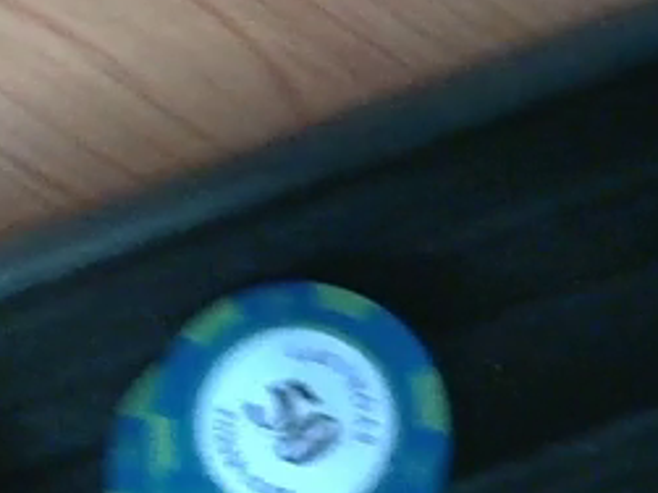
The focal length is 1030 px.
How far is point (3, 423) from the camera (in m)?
0.155
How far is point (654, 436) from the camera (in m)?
0.160
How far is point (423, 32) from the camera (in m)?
0.150
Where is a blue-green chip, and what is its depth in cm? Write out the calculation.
Pixel: (297, 423)
Endpoints: (148, 431), (449, 431)
Size in pixels = 449 - 148 = 301 px
Physical size ~ 4.1 cm
Depth = focal length * physical size / size in pixels = 1030 * 4.1 / 301 = 14.0 cm
